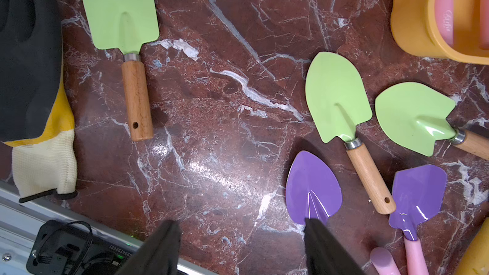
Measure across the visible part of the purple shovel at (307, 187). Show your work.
Actual span ~ 7.0 cm
Edge pixels: (285, 187), (340, 187)
Span in pixels = 340 - 285 = 55 px
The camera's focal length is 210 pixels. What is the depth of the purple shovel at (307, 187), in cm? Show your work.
Depth = focal length * actual span / span in pixels = 210 * 7.0 / 55 = 26.7 cm
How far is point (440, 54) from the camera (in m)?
0.198
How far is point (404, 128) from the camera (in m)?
0.259
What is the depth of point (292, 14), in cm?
23.8
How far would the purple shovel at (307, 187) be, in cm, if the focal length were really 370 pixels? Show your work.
Depth = focal length * actual span / span in pixels = 370 * 7.0 / 55 = 47.1 cm
